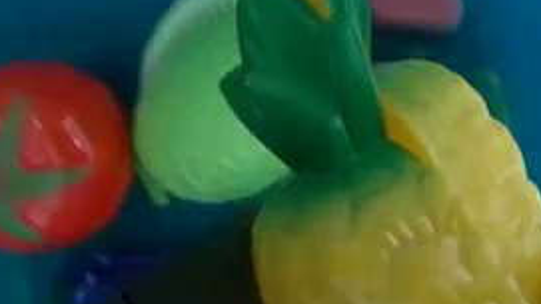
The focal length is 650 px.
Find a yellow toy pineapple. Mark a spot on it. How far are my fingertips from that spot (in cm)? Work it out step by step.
Where the fingertips would meet: pixel (420, 236), depth ≈ 10.9 cm
Yellow toy pineapple: pixel (408, 261), depth ≈ 8.1 cm
Ahead = object depth − fingertip depth = 8.1 − 10.9 = -2.8 cm
Right of the fingertips ≈ -0.4 cm
Down from the fingertips ≈ -0.2 cm
Total distance = √(ahead² + right² + down²) = √((-2.8)² + (-0.4)² + (-0.2)²) = 2.8 cm
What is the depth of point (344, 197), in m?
0.084
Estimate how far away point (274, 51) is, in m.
0.091
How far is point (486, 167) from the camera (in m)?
0.086
